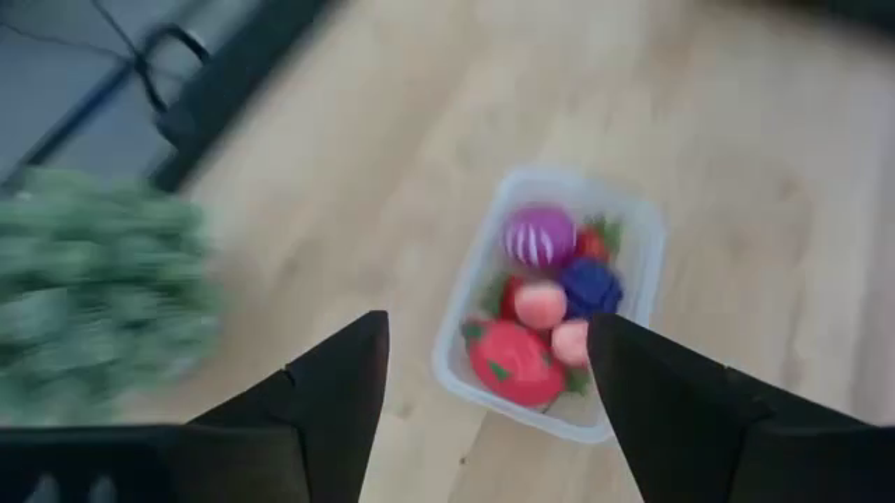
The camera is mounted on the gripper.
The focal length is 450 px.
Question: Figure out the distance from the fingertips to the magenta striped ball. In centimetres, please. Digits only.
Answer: 20.4

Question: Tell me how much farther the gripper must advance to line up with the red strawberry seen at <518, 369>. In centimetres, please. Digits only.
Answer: 13.5

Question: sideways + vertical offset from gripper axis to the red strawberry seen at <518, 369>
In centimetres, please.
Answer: right by 2.9, down by 10.2

